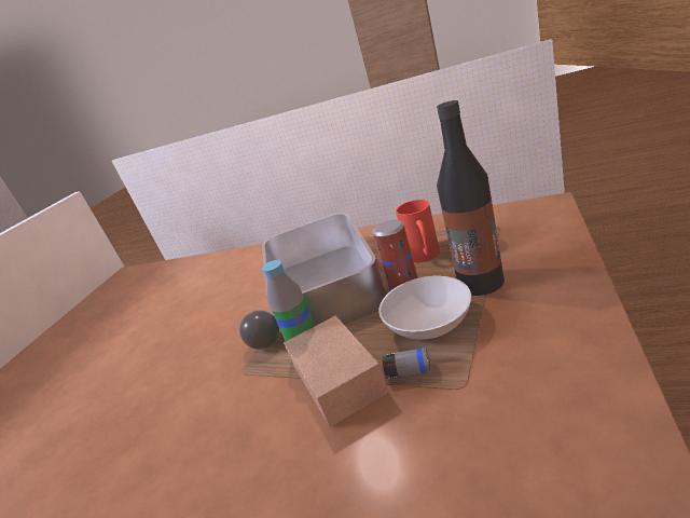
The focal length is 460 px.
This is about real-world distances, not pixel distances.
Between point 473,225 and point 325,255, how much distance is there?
0.425 metres

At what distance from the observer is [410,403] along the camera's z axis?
592mm

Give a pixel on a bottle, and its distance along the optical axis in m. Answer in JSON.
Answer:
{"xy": [467, 208], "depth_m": 0.672}

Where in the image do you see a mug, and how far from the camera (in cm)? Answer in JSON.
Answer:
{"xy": [419, 229], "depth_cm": 82.8}

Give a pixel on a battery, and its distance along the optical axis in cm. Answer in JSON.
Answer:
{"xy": [406, 363], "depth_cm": 61.5}

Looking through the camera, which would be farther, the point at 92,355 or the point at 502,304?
the point at 92,355

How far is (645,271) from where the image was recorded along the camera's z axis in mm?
1656

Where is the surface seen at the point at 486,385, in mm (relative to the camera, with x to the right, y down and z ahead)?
(179, 160, 580)

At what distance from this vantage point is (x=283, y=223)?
140.2 centimetres

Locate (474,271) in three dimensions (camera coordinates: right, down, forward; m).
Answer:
(0.204, 0.020, 0.722)

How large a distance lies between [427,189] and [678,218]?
130.8 cm

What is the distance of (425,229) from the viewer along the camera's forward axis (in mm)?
826

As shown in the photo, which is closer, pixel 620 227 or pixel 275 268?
pixel 275 268

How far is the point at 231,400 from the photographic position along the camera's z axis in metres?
0.699

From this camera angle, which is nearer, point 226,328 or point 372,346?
point 372,346

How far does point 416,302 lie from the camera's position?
75.6 centimetres

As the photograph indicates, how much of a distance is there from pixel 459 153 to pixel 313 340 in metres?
0.343

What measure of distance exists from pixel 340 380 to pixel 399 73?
232.2 centimetres

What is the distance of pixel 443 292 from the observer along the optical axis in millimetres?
744

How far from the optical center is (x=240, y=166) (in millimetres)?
1334
